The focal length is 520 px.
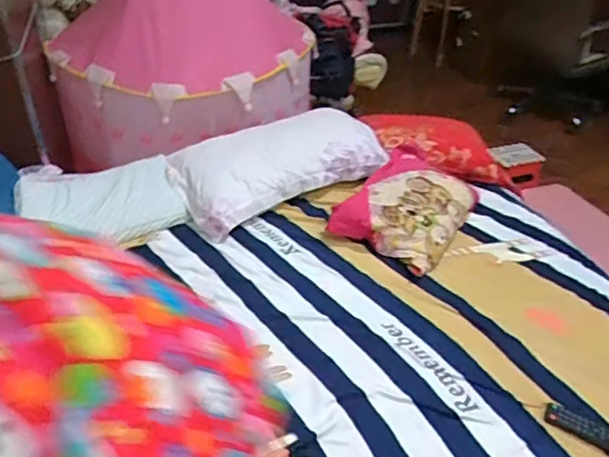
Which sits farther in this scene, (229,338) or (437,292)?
(437,292)

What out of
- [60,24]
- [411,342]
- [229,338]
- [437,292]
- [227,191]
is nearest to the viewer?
[229,338]

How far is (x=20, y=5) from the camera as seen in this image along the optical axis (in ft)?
4.794

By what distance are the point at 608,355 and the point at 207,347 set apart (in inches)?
39.96

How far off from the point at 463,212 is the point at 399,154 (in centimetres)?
26.3

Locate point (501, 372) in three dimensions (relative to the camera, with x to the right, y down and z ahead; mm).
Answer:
(420, 308, 1164)

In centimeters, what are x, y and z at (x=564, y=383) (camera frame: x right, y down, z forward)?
(55.1, 33.2, 117.1)

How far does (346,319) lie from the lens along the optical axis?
130.2 cm

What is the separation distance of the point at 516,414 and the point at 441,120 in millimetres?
986

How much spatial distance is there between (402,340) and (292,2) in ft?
5.191

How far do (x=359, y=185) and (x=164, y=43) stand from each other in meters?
0.817

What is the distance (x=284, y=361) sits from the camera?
116.4 centimetres

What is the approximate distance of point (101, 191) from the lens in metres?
1.475

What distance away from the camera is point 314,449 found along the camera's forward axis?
100.5 centimetres

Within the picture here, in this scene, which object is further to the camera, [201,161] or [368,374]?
[201,161]

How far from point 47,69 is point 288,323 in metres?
1.172

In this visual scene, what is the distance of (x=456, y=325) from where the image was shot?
49.73 inches

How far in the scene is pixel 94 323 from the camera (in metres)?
0.426

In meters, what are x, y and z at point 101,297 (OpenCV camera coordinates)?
(-0.189, 0.065, 0.469)

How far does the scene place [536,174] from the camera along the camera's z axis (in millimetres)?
2181

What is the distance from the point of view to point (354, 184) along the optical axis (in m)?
1.687

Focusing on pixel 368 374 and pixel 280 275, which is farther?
pixel 280 275

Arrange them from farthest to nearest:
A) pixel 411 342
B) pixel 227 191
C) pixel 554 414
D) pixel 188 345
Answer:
pixel 227 191 > pixel 411 342 > pixel 554 414 > pixel 188 345
